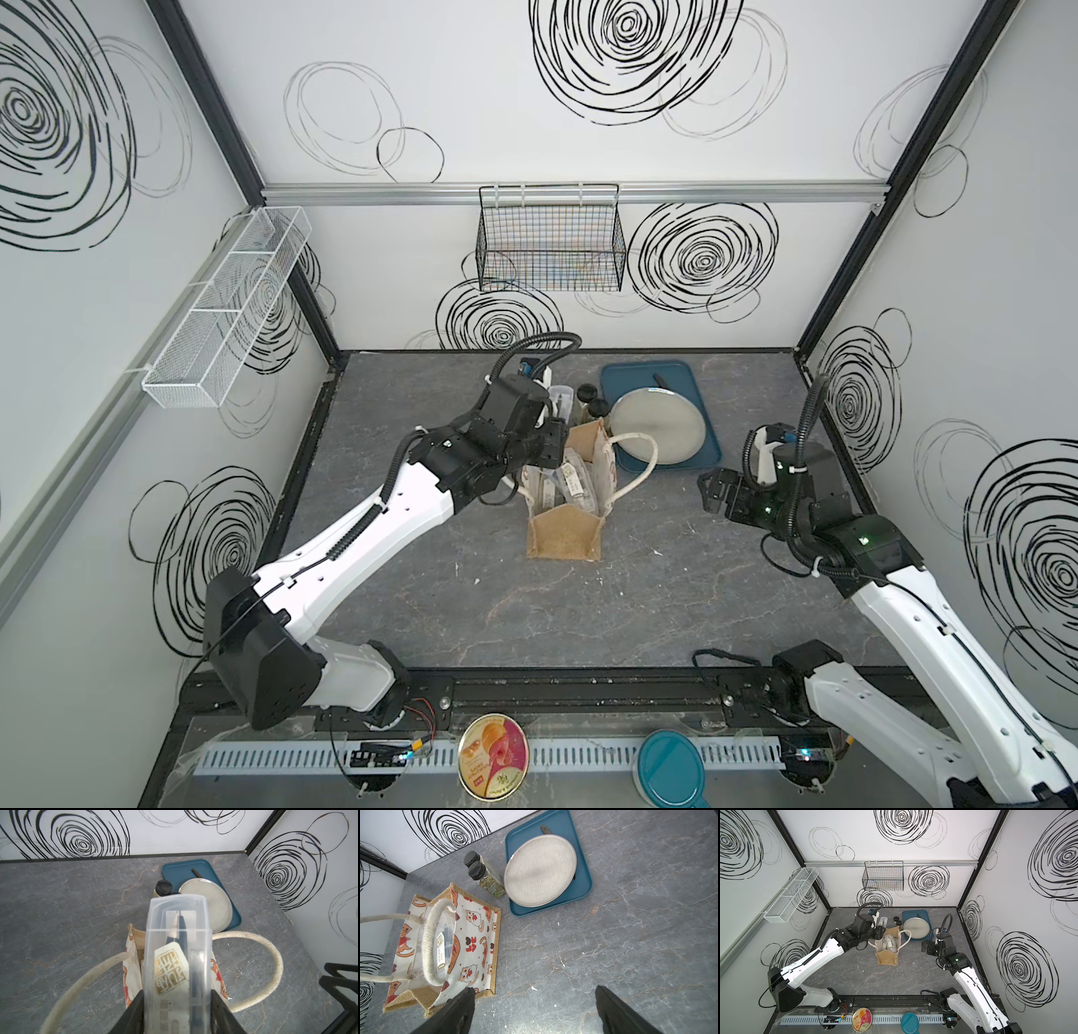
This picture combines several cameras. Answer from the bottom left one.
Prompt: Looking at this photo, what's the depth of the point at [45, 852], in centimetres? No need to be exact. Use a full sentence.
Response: Looking through the camera, the point at [45, 852] is about 39 centimetres away.

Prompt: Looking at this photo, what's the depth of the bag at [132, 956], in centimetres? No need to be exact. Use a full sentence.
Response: Looking through the camera, the bag at [132, 956] is about 22 centimetres away.

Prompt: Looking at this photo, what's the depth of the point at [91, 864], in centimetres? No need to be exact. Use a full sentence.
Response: Looking through the camera, the point at [91, 864] is about 41 centimetres away.

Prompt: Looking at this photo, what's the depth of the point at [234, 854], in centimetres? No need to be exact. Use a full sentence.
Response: Looking through the camera, the point at [234, 854] is about 63 centimetres away.

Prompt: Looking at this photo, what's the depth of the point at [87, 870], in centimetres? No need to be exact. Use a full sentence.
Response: Looking through the camera, the point at [87, 870] is about 40 centimetres away.

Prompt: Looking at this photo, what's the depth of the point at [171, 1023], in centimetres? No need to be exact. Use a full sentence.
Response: Looking through the camera, the point at [171, 1023] is about 7 centimetres away.

